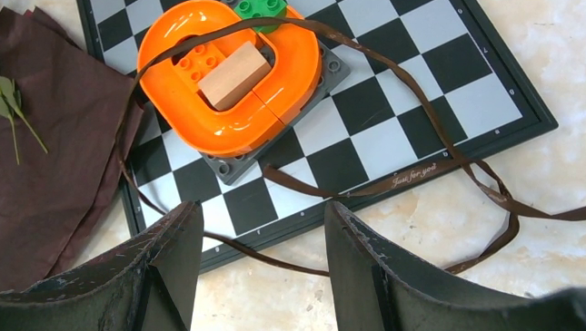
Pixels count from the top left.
Based on this photo, what's the distance between point <191, 214> and point <261, 267> in mm?

193 mm

Work out how far point <251, 142> is from the camera's viewpoint. Report lengths in mm.

277 mm

How far is it from point <450, 175> over to point <226, 326> in mm?

202 mm

Could you estimate how far point <226, 326> is from the camera in mm?

304 mm

Range to point <261, 267> in mm?

307 mm

distance camera point <450, 175>
Report lengths in mm.

287 mm

Depth to point <193, 55>, please. Report lengths in mm.

301 mm

